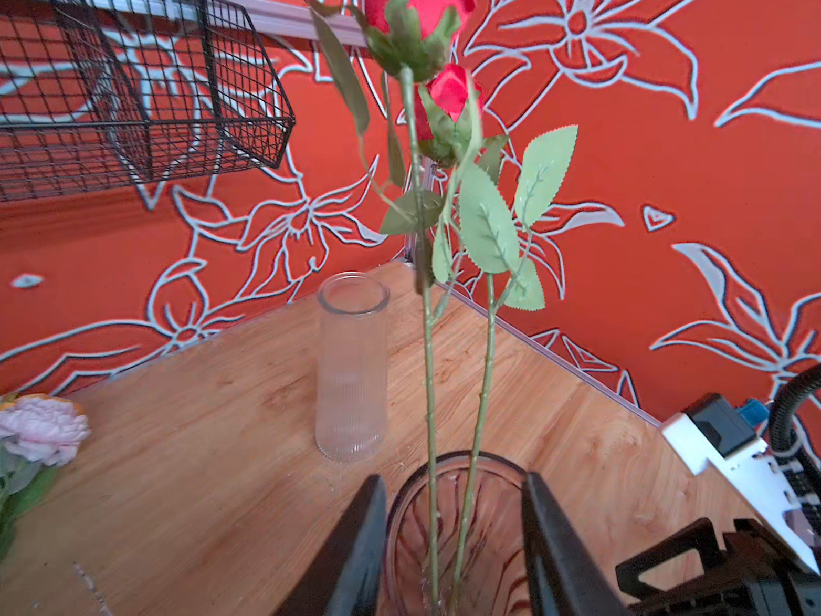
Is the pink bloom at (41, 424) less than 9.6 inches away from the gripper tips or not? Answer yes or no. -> No
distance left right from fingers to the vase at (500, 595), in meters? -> Right by 0.031 meters
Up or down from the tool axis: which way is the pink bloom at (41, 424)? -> Down
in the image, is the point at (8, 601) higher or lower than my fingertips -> Lower
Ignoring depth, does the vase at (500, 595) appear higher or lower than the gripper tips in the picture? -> Lower
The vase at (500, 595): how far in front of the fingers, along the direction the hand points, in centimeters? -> About 4.9 centimeters
